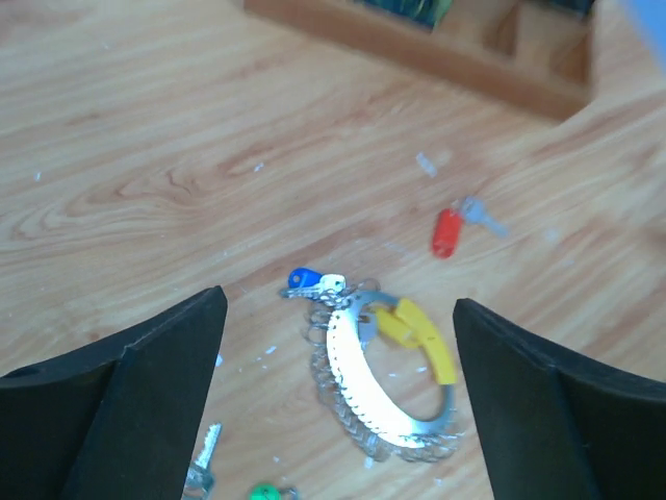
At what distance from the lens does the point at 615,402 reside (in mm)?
62

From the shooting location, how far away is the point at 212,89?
35.4 cm

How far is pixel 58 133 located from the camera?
315mm

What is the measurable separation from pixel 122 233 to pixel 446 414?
11.54 inches

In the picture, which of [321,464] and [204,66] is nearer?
[321,464]

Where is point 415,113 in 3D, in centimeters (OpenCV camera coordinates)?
(7.5, -13.8, 39.8)

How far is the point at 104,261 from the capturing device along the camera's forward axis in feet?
0.99

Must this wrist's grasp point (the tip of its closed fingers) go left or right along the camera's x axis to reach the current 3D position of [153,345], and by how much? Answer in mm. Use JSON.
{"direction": "left", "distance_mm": 43}

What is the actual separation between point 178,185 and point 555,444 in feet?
1.04

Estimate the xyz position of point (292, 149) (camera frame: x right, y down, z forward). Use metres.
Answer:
(-0.041, -0.092, 0.358)

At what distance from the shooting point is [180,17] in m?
0.36

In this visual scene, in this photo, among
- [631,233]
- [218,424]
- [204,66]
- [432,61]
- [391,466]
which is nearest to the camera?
[218,424]

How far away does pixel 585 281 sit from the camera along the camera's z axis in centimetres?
39.7

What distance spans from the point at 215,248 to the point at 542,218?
0.31m

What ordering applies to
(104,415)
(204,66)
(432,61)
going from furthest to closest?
(432,61) > (204,66) > (104,415)

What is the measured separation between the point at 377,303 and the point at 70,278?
0.23m

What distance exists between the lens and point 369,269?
348mm

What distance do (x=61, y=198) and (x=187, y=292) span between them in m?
0.12

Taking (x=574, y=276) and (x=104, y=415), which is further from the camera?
(x=574, y=276)

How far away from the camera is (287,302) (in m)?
0.33

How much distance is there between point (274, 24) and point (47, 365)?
387 mm

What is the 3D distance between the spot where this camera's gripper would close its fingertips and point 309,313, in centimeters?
18.2

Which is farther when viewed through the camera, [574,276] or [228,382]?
[574,276]

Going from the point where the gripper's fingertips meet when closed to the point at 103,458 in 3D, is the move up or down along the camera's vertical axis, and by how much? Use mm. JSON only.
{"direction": "down", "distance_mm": 20}

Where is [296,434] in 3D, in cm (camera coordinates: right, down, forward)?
(-3.3, 13.6, 30.3)

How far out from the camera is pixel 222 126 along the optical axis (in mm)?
348

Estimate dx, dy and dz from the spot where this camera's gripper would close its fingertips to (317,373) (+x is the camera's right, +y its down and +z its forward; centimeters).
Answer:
(-1.6, 7.5, 16.8)
